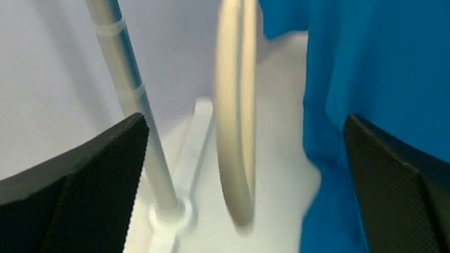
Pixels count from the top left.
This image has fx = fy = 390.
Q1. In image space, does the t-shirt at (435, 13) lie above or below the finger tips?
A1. above

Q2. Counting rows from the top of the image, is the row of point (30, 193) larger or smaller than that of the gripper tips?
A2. larger

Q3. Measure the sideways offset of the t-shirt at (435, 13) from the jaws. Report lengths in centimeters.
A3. right 11.8 cm

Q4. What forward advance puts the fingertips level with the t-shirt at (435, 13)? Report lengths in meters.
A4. 0.110 m

